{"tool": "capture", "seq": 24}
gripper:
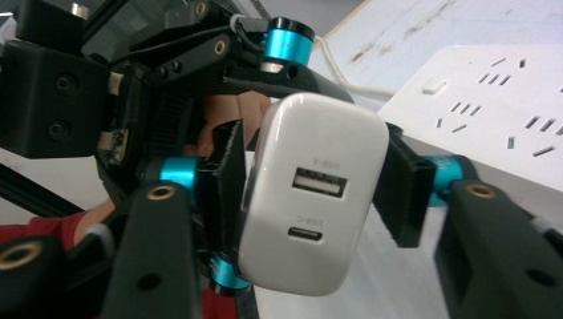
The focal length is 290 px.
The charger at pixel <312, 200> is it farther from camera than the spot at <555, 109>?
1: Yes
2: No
2: No
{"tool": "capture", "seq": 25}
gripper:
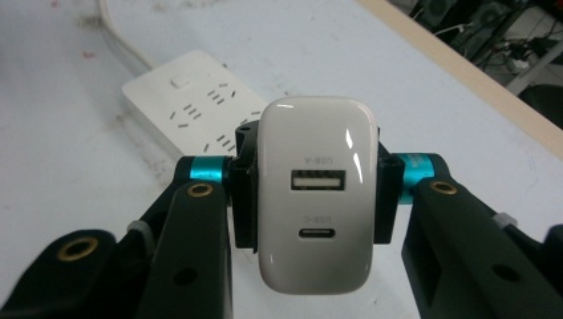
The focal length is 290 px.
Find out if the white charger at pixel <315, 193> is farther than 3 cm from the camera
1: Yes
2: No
1: Yes
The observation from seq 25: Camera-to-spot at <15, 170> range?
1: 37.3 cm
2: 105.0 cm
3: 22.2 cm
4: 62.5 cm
3: 22.2 cm
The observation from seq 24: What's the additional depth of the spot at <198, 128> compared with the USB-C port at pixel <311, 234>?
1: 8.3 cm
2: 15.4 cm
1: 8.3 cm
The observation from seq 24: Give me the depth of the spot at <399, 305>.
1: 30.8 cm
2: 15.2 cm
2: 15.2 cm
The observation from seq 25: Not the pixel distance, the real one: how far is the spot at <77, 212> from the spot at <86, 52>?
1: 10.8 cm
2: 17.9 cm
2: 17.9 cm
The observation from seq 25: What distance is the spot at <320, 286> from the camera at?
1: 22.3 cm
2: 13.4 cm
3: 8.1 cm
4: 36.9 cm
3: 8.1 cm
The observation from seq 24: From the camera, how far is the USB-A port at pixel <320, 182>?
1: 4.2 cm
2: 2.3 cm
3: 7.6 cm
3: 7.6 cm
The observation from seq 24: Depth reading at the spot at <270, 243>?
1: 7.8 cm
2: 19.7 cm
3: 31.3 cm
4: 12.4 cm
1: 7.8 cm
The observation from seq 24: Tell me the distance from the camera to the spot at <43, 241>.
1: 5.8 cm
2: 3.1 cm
1: 5.8 cm
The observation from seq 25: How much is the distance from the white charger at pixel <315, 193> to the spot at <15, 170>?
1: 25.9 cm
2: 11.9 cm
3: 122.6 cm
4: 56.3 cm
1: 25.9 cm
